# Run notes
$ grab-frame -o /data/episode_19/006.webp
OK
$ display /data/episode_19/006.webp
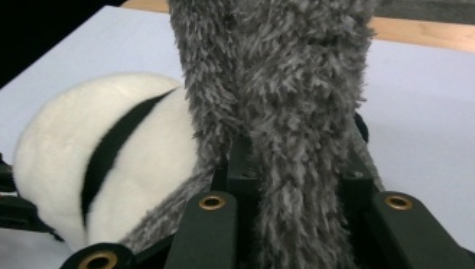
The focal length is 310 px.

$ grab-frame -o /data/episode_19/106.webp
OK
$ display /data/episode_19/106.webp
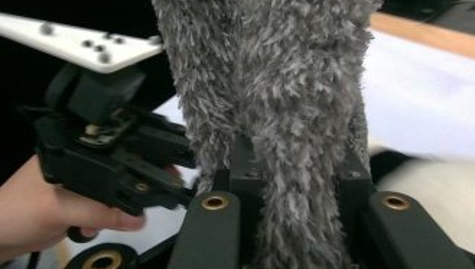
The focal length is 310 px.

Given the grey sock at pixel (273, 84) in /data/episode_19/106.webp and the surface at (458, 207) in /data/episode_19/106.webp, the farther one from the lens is the surface at (458, 207) in /data/episode_19/106.webp.
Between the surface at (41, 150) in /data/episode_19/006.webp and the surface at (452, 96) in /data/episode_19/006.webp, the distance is 31.4 cm.
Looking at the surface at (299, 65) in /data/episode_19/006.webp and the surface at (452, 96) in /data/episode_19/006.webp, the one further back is the surface at (452, 96) in /data/episode_19/006.webp.
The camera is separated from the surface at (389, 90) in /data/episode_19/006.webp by 27.9 cm.
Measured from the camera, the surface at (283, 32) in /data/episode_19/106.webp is 7.7 cm away.
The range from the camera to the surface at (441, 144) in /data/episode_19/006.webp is 23.3 cm.
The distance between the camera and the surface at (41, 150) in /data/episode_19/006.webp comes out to 20.4 cm.
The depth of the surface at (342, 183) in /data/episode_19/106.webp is 7.3 cm.
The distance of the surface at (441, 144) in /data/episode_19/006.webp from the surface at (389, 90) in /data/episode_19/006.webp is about 6.9 cm.
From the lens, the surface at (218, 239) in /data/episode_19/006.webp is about 6.1 cm away.
